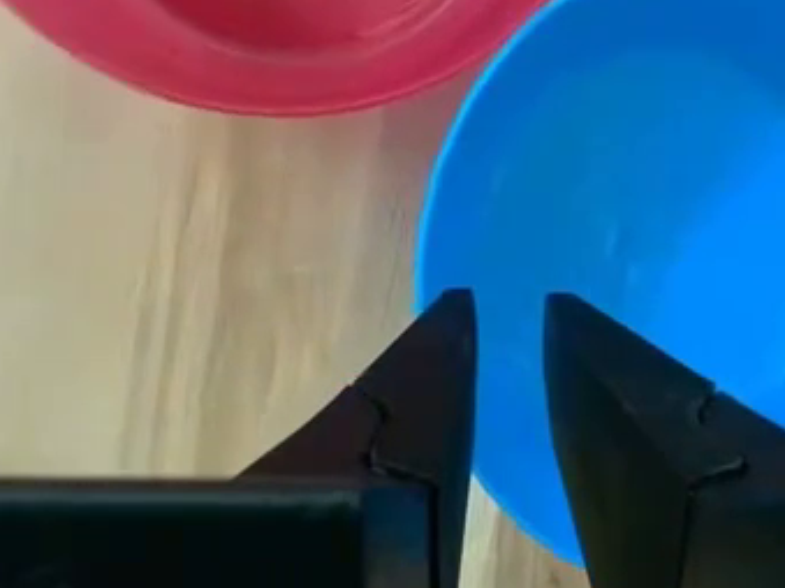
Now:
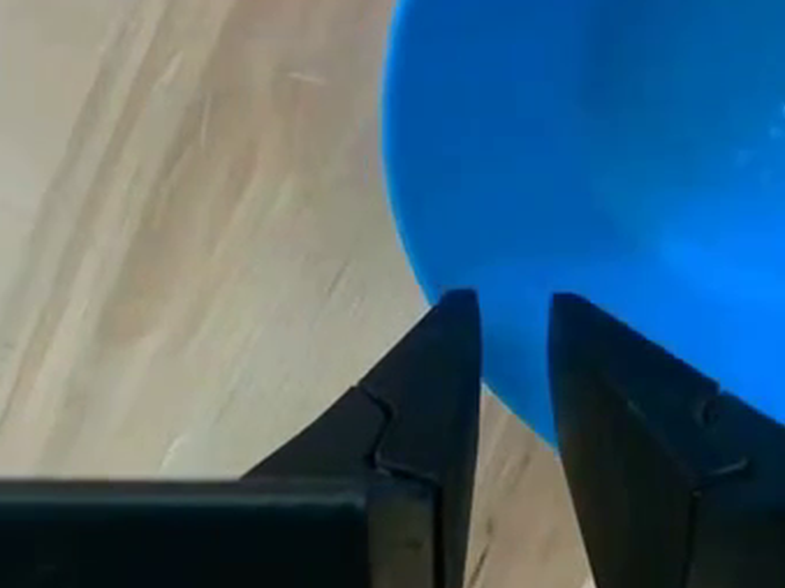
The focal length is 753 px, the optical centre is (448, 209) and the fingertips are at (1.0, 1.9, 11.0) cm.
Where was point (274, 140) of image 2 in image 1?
[284, 321]
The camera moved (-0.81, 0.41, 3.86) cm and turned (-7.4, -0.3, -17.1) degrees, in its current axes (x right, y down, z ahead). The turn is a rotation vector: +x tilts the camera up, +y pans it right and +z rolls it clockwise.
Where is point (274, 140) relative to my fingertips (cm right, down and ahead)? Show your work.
Match in image 1: (284, 321)
Lens distortion: small
Without the rotation = (284, 321) rotated by (7.4, 0.3, 17.1) degrees = (278, 172)
Shift in y = 172 - 140 = 32 px
Pixels from centre = 172 - 209 = -37 px
Depth = (focal length * move down - pixels from centre * move ahead) / shift = (753 * 0.41 - (-37) * 3.86) / 32 = (308.73 - (-142.82)) / 32 = 451.55 / 32 = 14.1 cm
Right of the camera = (x - centre x) * depth / focal length = (274 - 448) * 14.1 / 753 = -3.3 cm
Down from the camera = (y - centre y) * depth / focal length = (140 - 209) * 14.1 / 753 = -1.3 cm
Offset = (right, down, depth) - fingertips = (-3.3, -1.3, 14.1) - (1.0, 1.9, 11.0) = (-4.3, -3.2, 3.1) cm
Would closing now pinch that exact spot? no
